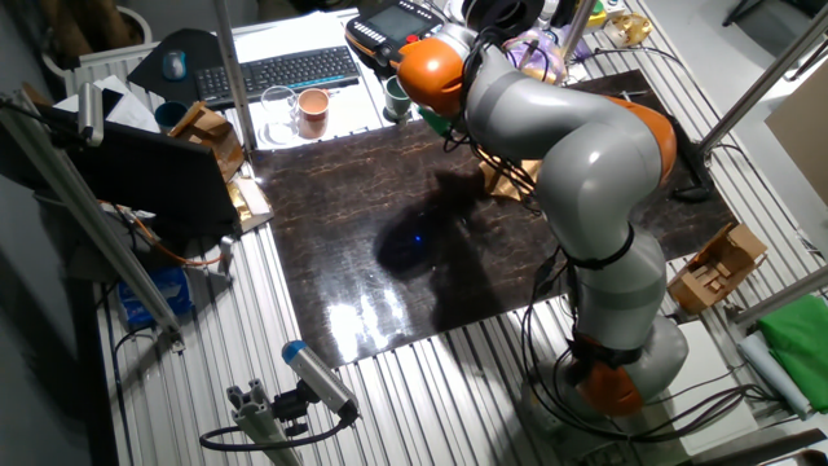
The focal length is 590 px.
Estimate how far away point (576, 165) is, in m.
0.774
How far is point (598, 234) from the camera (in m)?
0.801
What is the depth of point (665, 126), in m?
0.816
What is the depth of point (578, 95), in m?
0.882
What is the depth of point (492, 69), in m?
0.954
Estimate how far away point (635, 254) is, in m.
0.842
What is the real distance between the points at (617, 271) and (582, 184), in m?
0.165
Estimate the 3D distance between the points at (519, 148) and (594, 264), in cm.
21.2
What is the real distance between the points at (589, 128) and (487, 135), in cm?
17.1
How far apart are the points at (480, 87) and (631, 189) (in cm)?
29.8
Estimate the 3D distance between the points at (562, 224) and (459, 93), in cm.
37.4
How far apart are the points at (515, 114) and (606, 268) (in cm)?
26.6
